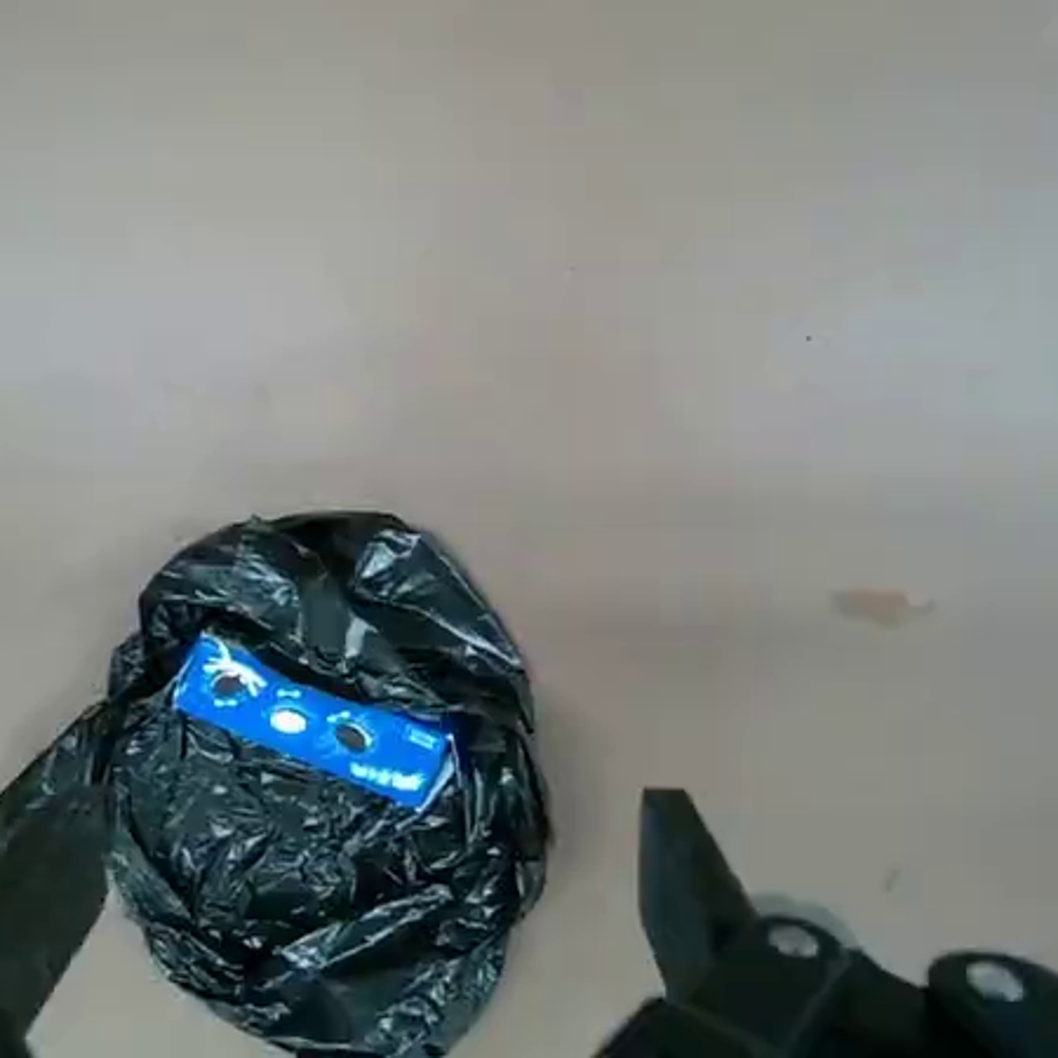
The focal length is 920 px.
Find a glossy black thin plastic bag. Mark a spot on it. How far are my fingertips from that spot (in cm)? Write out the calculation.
Where the fingertips would meet: pixel (376, 802), depth ≈ 15.6 cm
Glossy black thin plastic bag: pixel (339, 918), depth ≈ 64.9 cm
Ahead = object depth - fingertip depth = 64.9 - 15.6 = 49.3 cm
Right of the fingertips ≈ -5.3 cm
Down from the fingertips ≈ 24.3 cm
Straight-line distance = √(ahead² + right² + down²) = √(49.3² + (-5.3)² + 24.3²) = 55.2 cm
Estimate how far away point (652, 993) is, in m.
0.665
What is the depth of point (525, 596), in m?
0.637
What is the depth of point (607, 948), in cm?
66.7
